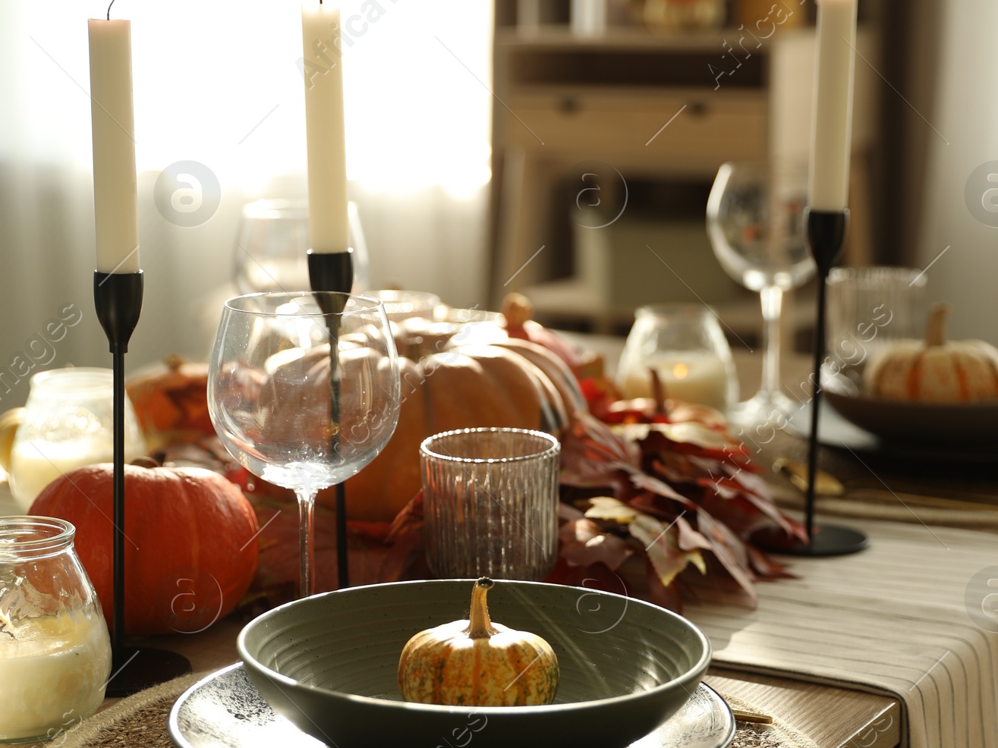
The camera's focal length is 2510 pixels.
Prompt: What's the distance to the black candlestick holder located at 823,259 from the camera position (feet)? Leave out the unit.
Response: 5.3

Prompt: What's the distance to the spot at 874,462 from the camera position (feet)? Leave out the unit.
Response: 6.1

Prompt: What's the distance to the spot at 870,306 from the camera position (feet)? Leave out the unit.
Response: 6.3

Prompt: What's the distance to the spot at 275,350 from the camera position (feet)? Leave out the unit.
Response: 4.3

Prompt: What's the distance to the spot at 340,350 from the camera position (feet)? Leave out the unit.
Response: 4.3

